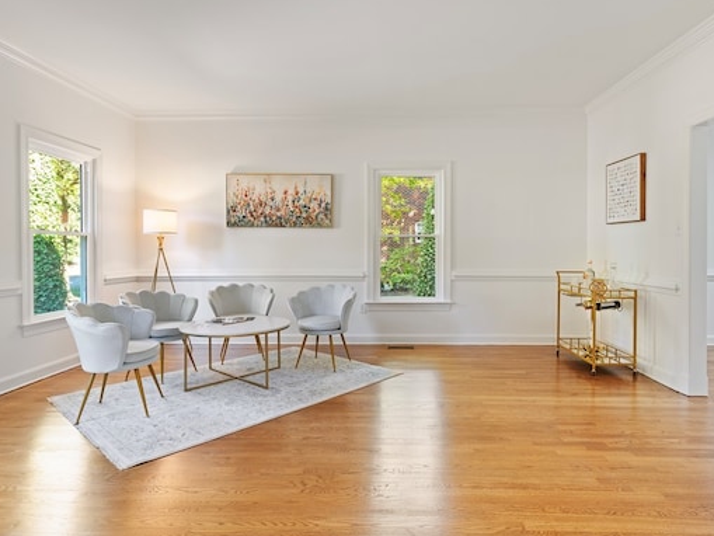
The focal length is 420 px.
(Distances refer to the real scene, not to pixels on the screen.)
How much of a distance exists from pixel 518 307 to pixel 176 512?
13.9ft

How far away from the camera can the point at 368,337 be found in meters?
5.27

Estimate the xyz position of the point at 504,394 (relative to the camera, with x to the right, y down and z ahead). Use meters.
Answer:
(1.23, 1.05, 3.42)

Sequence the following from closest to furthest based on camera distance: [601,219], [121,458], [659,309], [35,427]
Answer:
1. [121,458]
2. [35,427]
3. [659,309]
4. [601,219]

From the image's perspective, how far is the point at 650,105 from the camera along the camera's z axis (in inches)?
148

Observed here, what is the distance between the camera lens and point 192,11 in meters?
3.01

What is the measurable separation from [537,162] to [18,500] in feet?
17.6

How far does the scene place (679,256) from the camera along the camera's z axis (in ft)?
11.1

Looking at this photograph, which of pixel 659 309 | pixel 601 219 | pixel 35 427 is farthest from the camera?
pixel 601 219

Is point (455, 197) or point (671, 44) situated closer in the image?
point (671, 44)

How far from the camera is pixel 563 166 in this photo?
4.97 metres

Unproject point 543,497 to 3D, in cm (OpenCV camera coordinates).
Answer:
(92, 112, 202)

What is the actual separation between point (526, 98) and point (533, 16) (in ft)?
6.16

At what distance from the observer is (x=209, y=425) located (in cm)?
292

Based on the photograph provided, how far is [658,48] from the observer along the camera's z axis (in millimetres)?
3424

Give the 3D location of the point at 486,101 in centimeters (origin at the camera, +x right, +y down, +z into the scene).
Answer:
(150, -193, 479)

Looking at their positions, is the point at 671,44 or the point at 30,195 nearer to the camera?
the point at 671,44

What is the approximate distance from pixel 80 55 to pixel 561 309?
5533 millimetres

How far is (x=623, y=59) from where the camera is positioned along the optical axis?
3.64 meters

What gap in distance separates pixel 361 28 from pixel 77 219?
11.6 ft

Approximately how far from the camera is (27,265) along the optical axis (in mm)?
3895

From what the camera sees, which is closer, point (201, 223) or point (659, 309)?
point (659, 309)

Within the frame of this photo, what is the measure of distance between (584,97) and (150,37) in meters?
4.34
